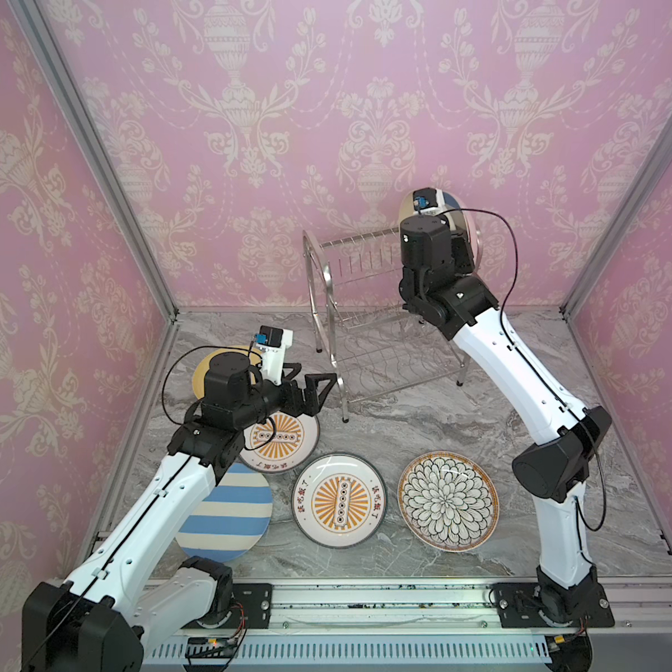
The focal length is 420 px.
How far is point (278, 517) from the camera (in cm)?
86.0
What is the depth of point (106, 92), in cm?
82.3
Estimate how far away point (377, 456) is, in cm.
94.4
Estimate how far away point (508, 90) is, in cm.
81.7
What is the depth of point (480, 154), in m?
0.92
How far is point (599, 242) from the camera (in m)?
1.08
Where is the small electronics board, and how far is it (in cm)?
(197, 646), 74.6 cm
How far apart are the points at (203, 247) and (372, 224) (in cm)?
45.6
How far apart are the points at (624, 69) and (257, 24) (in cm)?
68.4
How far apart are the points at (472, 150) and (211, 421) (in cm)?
77.7
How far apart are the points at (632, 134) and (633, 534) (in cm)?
82.7
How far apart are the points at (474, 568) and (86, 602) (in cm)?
65.2
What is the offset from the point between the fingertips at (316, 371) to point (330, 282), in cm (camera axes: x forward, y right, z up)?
-0.5, 2.5, 16.3
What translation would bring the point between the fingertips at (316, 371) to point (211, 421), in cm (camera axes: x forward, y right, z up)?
-16.2, -14.0, -6.3
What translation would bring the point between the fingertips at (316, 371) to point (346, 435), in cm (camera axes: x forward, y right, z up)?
21.5, 5.5, -16.3
